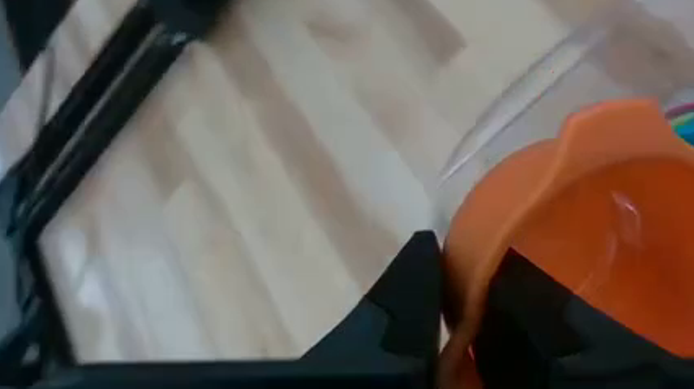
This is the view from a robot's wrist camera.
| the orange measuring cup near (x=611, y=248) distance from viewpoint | 0.12 meters. |
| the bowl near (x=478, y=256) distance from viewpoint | 0.08 meters. |
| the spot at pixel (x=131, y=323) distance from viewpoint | 0.52 meters. |
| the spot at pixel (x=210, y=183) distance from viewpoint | 0.48 meters. |
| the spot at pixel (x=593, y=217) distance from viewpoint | 0.12 meters. |
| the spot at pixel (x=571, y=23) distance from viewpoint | 0.31 meters. |
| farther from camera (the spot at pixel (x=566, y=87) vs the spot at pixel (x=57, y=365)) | The spot at pixel (x=57, y=365). |
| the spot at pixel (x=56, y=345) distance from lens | 0.57 meters. |
